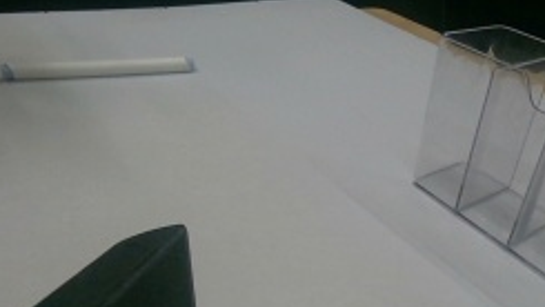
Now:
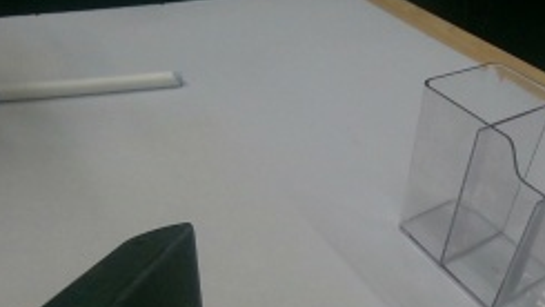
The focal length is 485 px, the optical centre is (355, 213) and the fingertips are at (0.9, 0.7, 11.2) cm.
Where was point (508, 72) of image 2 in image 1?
[514, 30]
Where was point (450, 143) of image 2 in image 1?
[465, 89]
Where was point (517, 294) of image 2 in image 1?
[529, 234]
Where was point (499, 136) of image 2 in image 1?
[513, 72]
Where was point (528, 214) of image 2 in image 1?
[542, 144]
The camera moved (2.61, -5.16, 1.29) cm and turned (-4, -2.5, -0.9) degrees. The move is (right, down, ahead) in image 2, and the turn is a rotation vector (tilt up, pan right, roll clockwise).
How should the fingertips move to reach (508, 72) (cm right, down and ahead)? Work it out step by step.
Same point in image 1: (514, 30)
Lens distortion: small
With the camera's turn undone = (514, 30) rotated by (4, 2.5, 0.9) degrees = (546, -10)
Disparity in y = -10 - 72 = -82 px
Pixels from centre = -10 - 213 = -223 px
Depth = (focal length * move down - pixels from centre * move ahead) / disparity = (485 * (-5.16) - (-223) * 1.29) / (-82) = (-2502.6 - (-287.67)) / (-82) = -2214.93 / (-82) = 27.0 cm
Right of the camera = (x - centre x) * depth / focal length = (508 - 355) * 27.0 / 485 = 8.5 cm
Down from the camera = (y - centre y) * depth / focal length = (72 - 213) * 27.0 / 485 = -7.8 cm
Offset = (right, down, depth) - fingertips = (8.5, -7.8, 27.0) - (0.9, 0.7, 11.2) = (7.6, -8.5, 15.8) cm
Between the fingers? no
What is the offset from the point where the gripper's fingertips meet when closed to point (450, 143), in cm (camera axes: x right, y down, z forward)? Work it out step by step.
Same point in image 1: (465, 89)
Lens distortion: small
With the camera's turn undone = (465, 89) rotated by (4, 2.5, 0.9) degrees = (492, 53)
Disparity in y = 53 - 143 = -90 px
Pixels from centre = 53 - 213 = -160 px
Depth = (focal length * move down - pixels from centre * move ahead) / disparity = (485 * (-5.16) - (-160) * 1.29) / (-90) = (-2502.6 - (-206.4)) / (-90) = -2296.2 / (-90) = 25.5 cm
Right of the camera = (x - centre x) * depth / focal length = (450 - 355) * 25.5 / 485 = 5.0 cm
Down from the camera = (y - centre y) * depth / focal length = (143 - 213) * 25.5 / 485 = -3.7 cm
Offset = (right, down, depth) - fingertips = (5.0, -3.7, 25.5) - (0.9, 0.7, 11.2) = (4.1, -4.4, 14.3) cm
Between the fingers? no
